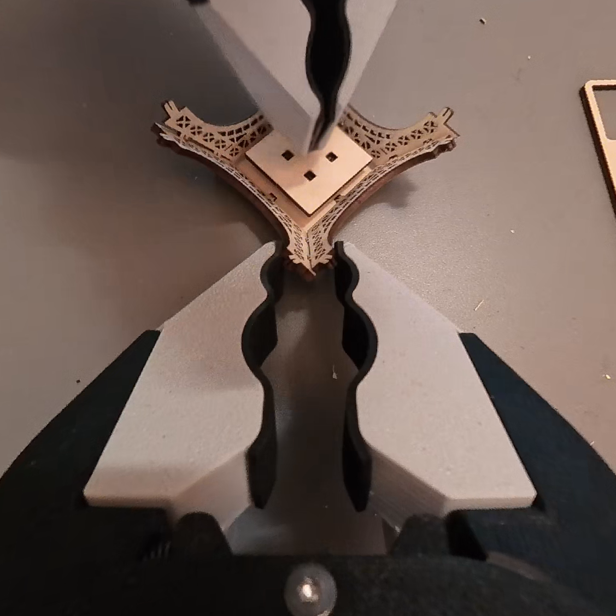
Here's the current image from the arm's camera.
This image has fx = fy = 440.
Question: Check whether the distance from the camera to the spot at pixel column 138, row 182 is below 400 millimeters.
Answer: yes

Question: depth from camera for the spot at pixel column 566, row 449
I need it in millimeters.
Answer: 71

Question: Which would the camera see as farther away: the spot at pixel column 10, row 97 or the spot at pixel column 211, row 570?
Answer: spot at pixel column 10, row 97

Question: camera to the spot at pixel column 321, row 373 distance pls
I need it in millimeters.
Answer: 148

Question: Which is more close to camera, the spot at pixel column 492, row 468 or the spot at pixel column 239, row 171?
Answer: spot at pixel column 492, row 468

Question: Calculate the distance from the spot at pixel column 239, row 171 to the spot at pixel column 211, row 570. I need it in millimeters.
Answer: 127

